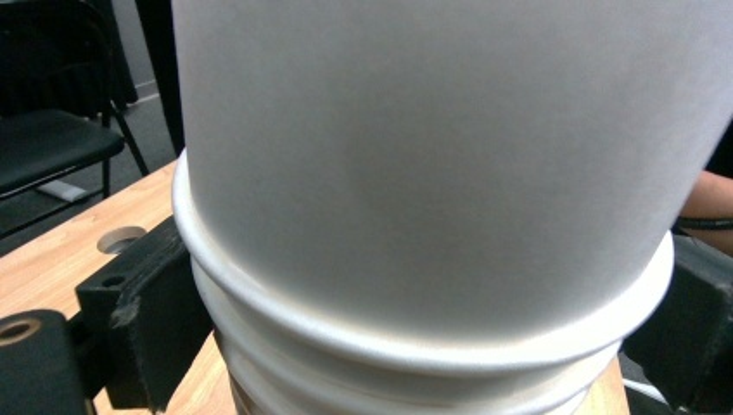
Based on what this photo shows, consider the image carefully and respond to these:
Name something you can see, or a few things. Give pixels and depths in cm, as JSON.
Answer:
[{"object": "top cup", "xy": [433, 173], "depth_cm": 4.0}]

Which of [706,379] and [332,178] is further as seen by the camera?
[706,379]

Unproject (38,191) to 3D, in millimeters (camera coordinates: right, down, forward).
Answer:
(-1317, -68, 1494)

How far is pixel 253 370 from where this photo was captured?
0.213ft

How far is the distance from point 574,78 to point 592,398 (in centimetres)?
34.9

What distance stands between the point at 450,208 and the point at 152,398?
0.065 m

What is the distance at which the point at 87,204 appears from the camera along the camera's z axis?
4.569ft

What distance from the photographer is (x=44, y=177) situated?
878 mm

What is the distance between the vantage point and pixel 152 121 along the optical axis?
2.037m

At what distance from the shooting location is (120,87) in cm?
204.0

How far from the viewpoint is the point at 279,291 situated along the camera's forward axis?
52 mm

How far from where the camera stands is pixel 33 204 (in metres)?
1.423

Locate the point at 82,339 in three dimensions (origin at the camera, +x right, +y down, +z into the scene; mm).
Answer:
(-50, 23, 65)

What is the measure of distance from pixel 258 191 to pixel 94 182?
183.6 centimetres

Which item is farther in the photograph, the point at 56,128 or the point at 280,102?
the point at 56,128

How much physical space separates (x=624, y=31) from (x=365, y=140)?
26mm

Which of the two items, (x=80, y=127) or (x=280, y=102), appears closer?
(x=280, y=102)

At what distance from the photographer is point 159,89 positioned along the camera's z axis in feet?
4.417
